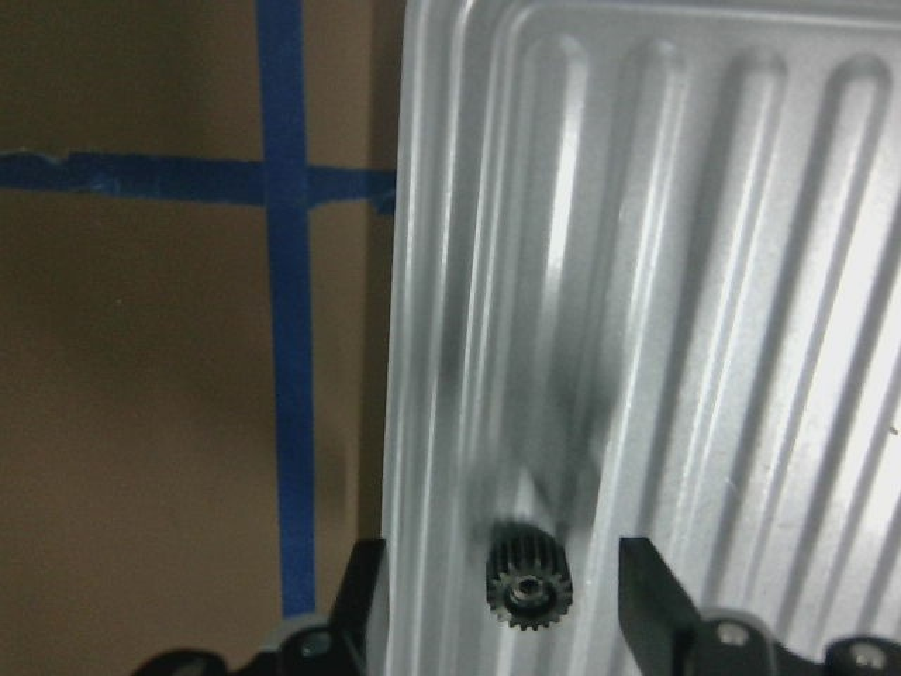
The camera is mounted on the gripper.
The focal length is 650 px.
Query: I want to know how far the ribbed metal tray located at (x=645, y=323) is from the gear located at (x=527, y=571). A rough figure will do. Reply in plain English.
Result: A string stretched from the ribbed metal tray located at (x=645, y=323) to the gear located at (x=527, y=571) would measure 0.07 metres.
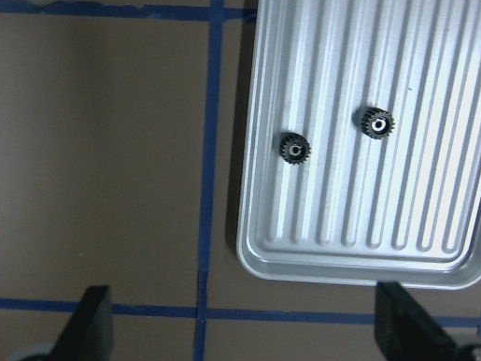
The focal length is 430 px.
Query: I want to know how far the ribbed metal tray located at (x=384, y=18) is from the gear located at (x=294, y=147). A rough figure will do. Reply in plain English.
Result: A string stretched from the ribbed metal tray located at (x=384, y=18) to the gear located at (x=294, y=147) would measure 0.11 metres.
